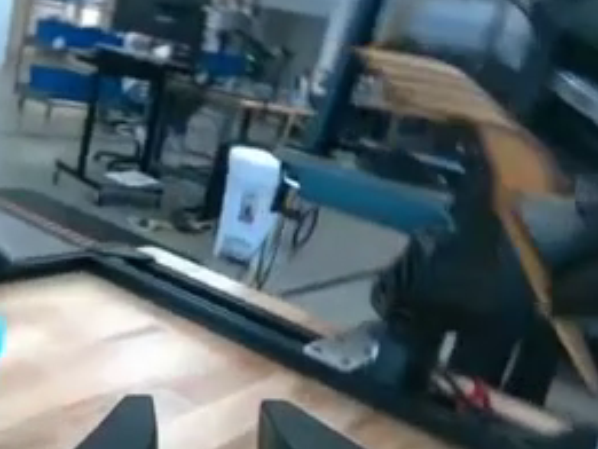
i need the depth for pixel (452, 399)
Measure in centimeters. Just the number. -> 72.0
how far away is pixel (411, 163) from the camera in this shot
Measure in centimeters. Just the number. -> 122.4
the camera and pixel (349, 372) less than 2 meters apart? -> Yep
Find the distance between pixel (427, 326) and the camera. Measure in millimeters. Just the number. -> 681
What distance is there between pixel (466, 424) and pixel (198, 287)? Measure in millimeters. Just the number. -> 330
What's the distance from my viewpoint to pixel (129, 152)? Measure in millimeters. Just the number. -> 5352
